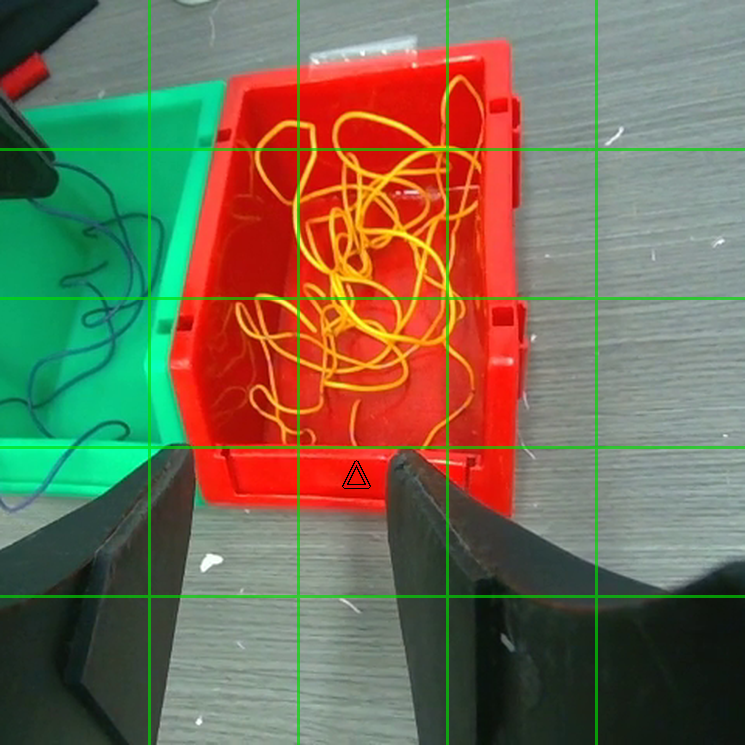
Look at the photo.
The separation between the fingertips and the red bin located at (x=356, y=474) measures 101 mm.
